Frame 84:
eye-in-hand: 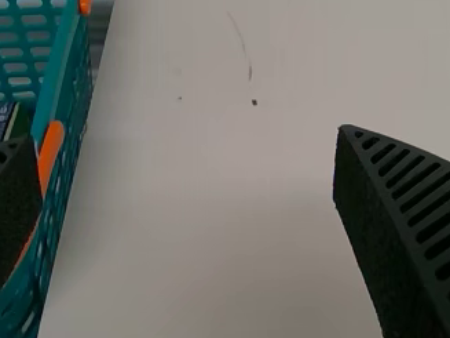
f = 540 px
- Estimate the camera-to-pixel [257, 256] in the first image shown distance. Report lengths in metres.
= 0.339
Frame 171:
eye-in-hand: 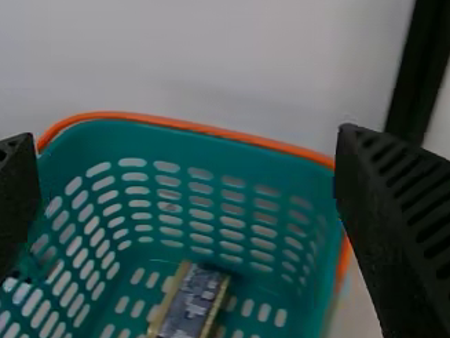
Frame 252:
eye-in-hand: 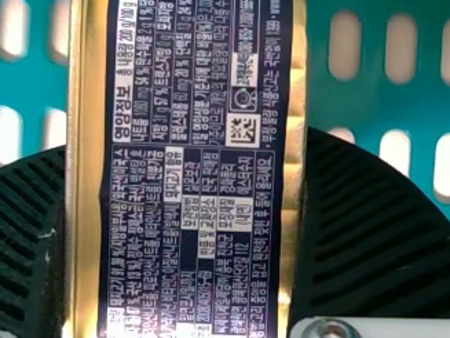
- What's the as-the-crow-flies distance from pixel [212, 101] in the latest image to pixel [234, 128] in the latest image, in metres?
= 0.007
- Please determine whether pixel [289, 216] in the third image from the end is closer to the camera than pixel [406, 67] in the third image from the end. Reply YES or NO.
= YES.
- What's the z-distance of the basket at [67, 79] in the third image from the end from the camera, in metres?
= 0.368
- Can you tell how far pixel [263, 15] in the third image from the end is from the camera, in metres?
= 0.495
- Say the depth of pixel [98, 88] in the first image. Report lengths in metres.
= 0.434
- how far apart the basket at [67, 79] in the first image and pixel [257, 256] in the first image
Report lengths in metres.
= 0.176
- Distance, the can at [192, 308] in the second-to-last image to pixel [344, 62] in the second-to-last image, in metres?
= 0.278
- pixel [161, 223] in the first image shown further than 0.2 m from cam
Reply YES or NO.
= YES.
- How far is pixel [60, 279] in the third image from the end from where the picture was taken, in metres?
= 0.329
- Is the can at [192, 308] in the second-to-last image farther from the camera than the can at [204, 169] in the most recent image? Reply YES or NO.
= YES.
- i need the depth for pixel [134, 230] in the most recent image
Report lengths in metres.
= 0.109
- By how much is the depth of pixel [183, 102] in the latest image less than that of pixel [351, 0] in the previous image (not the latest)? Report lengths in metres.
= 0.367
